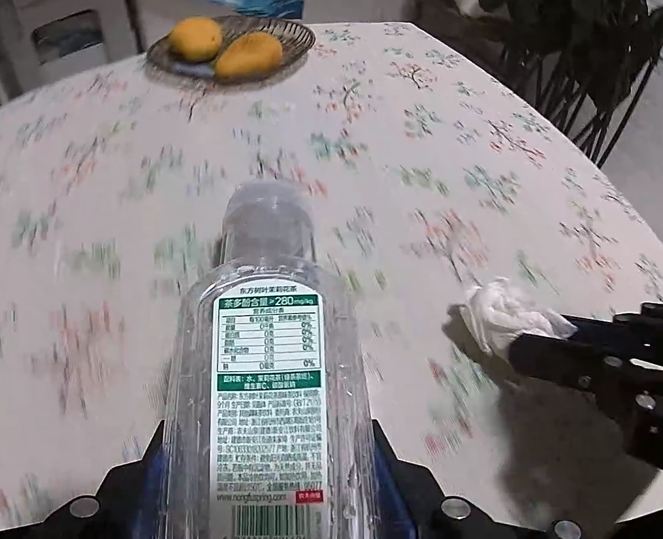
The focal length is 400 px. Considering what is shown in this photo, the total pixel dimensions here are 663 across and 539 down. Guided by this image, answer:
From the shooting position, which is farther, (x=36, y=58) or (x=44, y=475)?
(x=36, y=58)

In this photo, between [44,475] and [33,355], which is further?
[33,355]

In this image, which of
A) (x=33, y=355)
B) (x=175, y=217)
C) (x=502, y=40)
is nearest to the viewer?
(x=33, y=355)

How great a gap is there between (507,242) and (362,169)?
100mm

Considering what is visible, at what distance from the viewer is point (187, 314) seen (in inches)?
4.51

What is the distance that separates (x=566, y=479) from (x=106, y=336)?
225mm

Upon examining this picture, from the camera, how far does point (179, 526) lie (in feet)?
0.256

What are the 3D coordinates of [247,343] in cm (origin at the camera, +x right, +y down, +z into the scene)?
(-2.3, 2.0, 10.7)

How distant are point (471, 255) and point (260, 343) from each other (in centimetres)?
15.1

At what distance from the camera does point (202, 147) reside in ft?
0.816

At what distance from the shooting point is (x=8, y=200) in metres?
0.205

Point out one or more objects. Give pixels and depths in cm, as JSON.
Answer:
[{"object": "bottle", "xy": [269, 413], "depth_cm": 9.6}]

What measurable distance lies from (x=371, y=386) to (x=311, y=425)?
0.241 feet

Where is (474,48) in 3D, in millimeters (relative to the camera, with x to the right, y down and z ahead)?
(564, -840, 1287)

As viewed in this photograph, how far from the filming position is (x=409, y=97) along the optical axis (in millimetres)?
320

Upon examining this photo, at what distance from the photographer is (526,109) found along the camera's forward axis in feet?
1.131

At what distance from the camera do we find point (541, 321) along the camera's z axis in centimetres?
16.5

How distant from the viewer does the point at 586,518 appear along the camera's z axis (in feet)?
0.437
